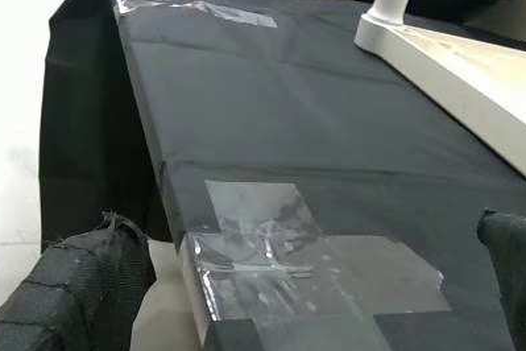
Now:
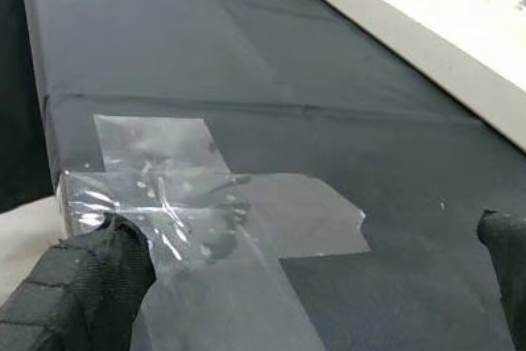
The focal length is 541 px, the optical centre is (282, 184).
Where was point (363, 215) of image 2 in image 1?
[441, 276]
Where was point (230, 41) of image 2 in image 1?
[308, 108]
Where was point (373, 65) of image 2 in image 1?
[438, 128]
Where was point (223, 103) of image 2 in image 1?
[309, 168]
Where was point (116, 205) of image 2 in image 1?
[233, 264]
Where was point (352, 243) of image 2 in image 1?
[434, 302]
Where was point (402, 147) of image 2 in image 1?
[471, 210]
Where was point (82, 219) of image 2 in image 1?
[207, 277]
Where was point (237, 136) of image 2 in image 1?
[325, 200]
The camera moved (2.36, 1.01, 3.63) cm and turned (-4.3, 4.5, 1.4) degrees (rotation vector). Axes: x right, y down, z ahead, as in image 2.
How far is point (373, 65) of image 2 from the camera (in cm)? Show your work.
Match in image 1: (438, 128)
Lens distortion: small
With the camera's turn undone = (438, 128) rotated by (4.3, -4.5, -1.4) degrees = (392, 85)
Shift in y = 85 - 65 = 20 px
Pixels from centre = 85 - 184 = -99 px
Depth = (focal length · move down - pixels from centre · move ahead) / shift = (541 · 1.01 - (-99) · 3.63) / 20 = (546.41 - (-359.37)) / 20 = 905.78 / 20 = 45.3 cm
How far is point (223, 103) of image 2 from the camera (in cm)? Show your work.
Match in image 1: (309, 168)
Lens distortion: small
With the camera's turn undone = (309, 168) rotated by (4.3, -4.5, -1.4) degrees = (266, 127)
Shift in x = 266 - 223 = 43 px
Pixels from centre = 266 - 282 = -16 px
Depth = (focal length · move right - pixels from centre · move ahead) / shift = (541 · 2.36 - (-16) · 3.63) / 43 = (1276.76 - (-58.08)) / 43 = 1334.84 / 43 = 31.0 cm
